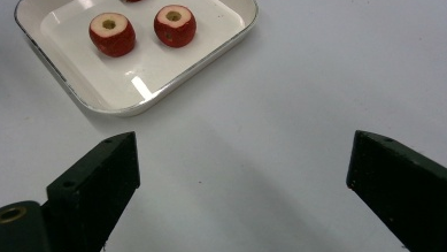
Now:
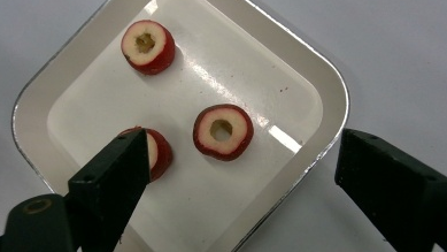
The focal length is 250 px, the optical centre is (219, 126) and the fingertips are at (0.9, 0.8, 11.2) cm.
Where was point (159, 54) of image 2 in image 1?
out of view
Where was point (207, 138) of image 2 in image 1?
[163, 18]
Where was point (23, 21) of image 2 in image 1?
out of view
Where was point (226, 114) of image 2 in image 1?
[178, 8]
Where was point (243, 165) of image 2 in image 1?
[186, 52]
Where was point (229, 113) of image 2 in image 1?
[180, 8]
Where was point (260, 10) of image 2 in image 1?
out of view
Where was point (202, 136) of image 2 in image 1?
[160, 17]
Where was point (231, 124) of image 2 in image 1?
[180, 14]
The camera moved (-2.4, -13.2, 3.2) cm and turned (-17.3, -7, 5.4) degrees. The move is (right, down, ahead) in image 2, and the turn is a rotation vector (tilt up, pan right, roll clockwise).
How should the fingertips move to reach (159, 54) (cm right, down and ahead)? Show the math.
In image 1: out of view, so can't triangulate
Estimated depth ≈ 13.6 cm
Right of the camera = (x − centre x) × depth / focal length = (159 − 219) × 13.6 / 250 = -3.3 cm
Down from the camera = (y − centre y) × depth / focal length = (54 − 126) × 13.6 / 250 = -3.9 cm
From the fingertips = (right, down, depth) − fingertips = (-3.3, -3.9, 13.6) − (0.9, 0.8, 11.2) = (-4.2, -4.7, 2.4) cm
Is that point where the fingertips would close? no
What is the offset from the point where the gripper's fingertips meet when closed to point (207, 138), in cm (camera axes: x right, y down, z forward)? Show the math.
In image 1: (163, 18)
Lens distortion: small
Without the rotation = (163, 18) rotated by (17.3, 7, -5.4) degrees = (171, -78)
Shift in y = -78 − 138 = -216 px
Pixels from centre = -78 − 126 = -204 px
Depth = (focal length × move down − pixels from centre × move ahead) / shift = (250 × (-13.2) − (-204) × 3.2) / (-216) = (-3300 − (-652.8)) / (-216) = -2647.2 / (-216) = 12.3 cm
Right of the camera = (x − centre x) × depth / focal length = (207 − 219) × 12.3 / 250 = -0.6 cm
Down from the camera = (y − centre y) × depth / focal length = (138 − 126) × 12.3 / 250 = 0.6 cm
From the fingertips = (right, down, depth) − fingertips = (-0.6, 0.6, 12.3) − (0.9, 0.8, 11.2) = (-1.5, -0.2, 1.1) cm
Is that point where the fingertips would close? maybe
